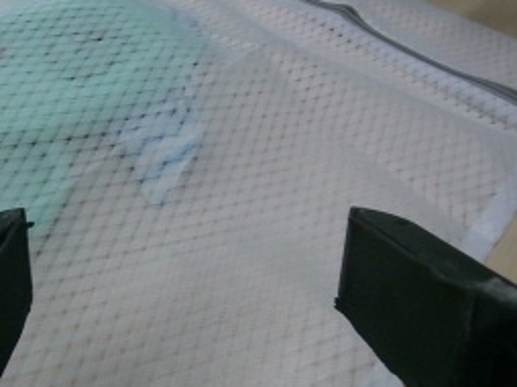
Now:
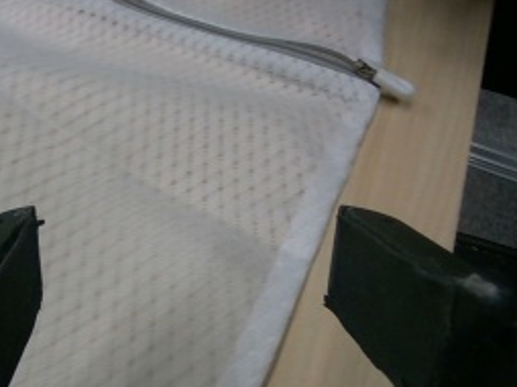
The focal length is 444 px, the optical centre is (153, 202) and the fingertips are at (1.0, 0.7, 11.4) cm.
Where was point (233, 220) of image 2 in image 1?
[432, 200]
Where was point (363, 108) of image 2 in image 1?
out of view
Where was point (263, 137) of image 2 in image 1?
[466, 147]
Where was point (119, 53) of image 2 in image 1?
[341, 58]
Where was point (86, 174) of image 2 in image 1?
[323, 137]
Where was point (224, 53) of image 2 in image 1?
[430, 79]
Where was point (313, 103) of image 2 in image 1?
[505, 134]
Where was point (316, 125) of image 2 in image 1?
[509, 150]
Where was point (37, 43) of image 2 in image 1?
[278, 35]
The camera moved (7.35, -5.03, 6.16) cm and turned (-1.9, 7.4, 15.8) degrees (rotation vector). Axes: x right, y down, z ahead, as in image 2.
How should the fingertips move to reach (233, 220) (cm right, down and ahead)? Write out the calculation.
Match in image 1: (432, 200)
Lens distortion: small
Corrected for the turn = (432, 200) rotated by (1.9, -7.4, -15.8) degrees = (347, 122)
Parallax in x = 347 - 233 = 114 px
Pixels from centre = 347 - 153 = 194 px
Depth = (focal length * move right - pixels from centre * move ahead) / parallax = (444 * 7.35 - 194 * 6.16) / 114 = (3263.4 - 1195.04) / 114 = 2068.36 / 114 = 18.1 cm
Right of the camera = (x - centre x) * depth / focal length = (233 - 153) * 18.1 / 444 = 3.3 cm
Down from the camera = (y - centre y) * depth / focal length = (220 - 202) * 18.1 / 444 = 0.7 cm
Offset = (right, down, depth) - fingertips = (3.3, 0.7, 18.1) - (1.0, 0.7, 11.4) = (2.3, 0.0, 6.7) cm
Between the fingers? no
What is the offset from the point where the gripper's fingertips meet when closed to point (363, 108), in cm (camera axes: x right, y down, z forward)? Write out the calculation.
Match in image 1: out of view, so can't triangulate
Depth: about 21.4 cm
Right of the camera = (x - centre x) * depth / focal length = (363 - 153) * 21.4 / 444 = 10.1 cm
Down from the camera = (y - centre y) * depth / focal length = (108 - 202) * 21.4 / 444 = -4.5 cm
Offset = (right, down, depth) - fingertips = (10.1, -4.5, 21.4) - (1.0, 0.7, 11.4) = (9.1, -5.2, 10.0) cm
Between the fingers? no
